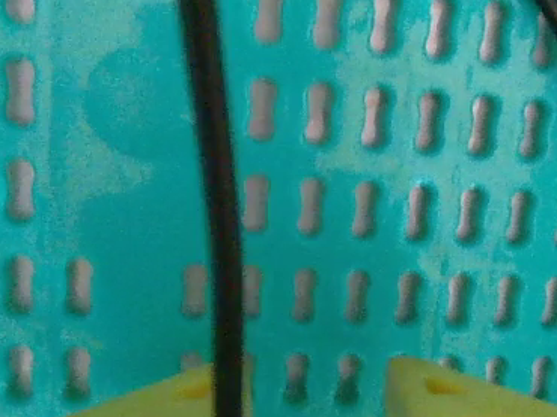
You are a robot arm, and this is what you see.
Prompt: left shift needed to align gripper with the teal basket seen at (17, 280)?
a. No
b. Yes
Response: b.

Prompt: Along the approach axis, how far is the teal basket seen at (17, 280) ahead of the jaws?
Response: 0.6 centimetres

